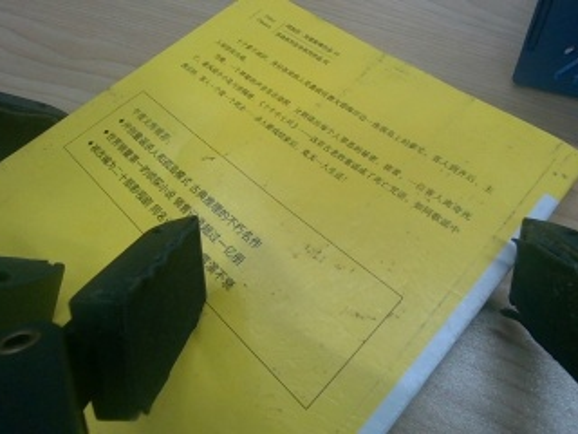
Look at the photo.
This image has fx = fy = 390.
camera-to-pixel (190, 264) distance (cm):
8.4
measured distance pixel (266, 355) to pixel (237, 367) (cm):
0.7
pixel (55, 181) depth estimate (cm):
13.4
